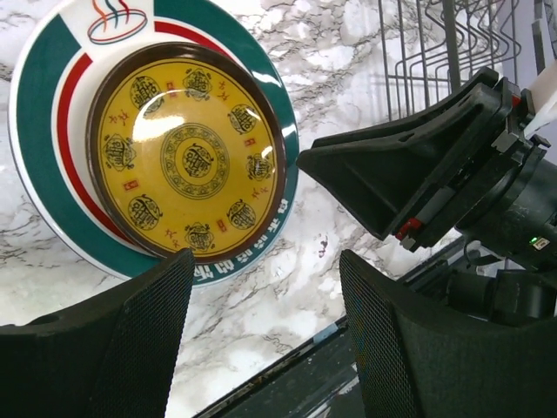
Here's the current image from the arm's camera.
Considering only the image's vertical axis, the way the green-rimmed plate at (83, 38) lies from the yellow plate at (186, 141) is up.
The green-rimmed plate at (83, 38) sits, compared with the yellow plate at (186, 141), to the left in the photo.
